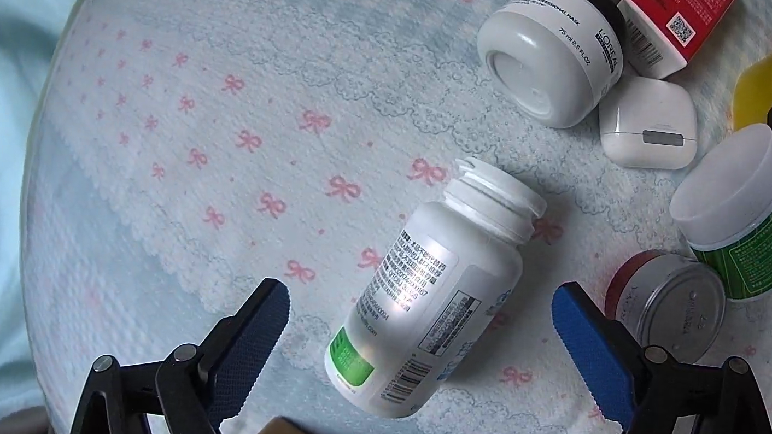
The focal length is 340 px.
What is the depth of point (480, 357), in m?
0.148
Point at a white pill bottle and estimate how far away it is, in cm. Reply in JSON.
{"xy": [428, 299], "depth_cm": 10.6}
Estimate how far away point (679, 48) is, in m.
0.105
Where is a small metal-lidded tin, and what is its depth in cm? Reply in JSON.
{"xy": [671, 305], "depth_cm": 10.5}
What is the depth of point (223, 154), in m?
0.163
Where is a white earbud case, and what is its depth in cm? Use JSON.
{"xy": [649, 124], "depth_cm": 12.4}
